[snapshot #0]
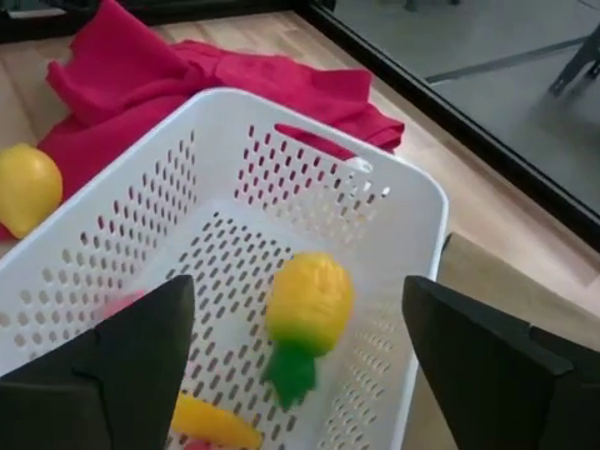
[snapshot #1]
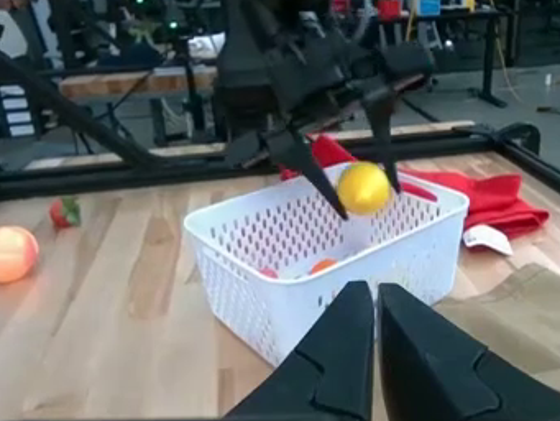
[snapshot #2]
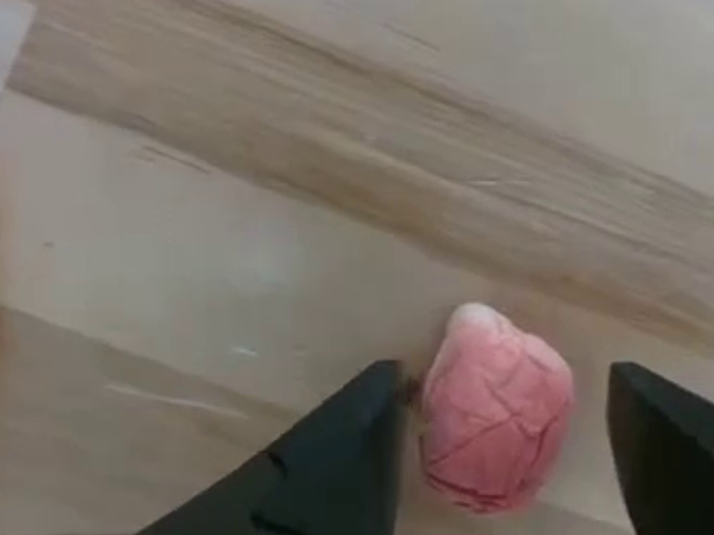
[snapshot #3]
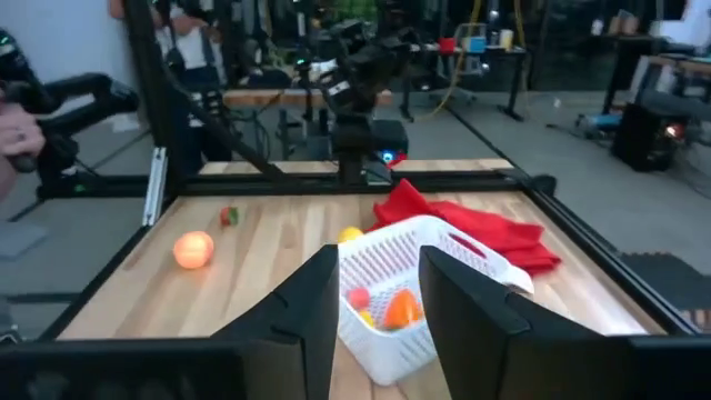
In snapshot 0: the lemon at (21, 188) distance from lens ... 21.9 cm
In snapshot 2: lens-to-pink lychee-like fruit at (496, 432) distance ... 9.5 cm
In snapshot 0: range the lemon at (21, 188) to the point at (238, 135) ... 12.8 cm
